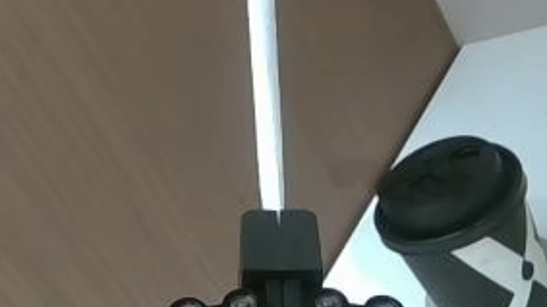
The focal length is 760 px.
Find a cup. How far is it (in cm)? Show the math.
Pixel: (451, 209)
Edges: (408, 264), (533, 229)
Size in pixels = sqrt((533 - 408)^2 + (264 - 229)^2) = 130 px
Real size: about 7.0 cm
Depth = focal length * real size / size in pixels = 760 * 7.0 / 130 = 40.9 cm
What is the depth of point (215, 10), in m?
0.568
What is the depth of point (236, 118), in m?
0.562
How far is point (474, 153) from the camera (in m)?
0.429
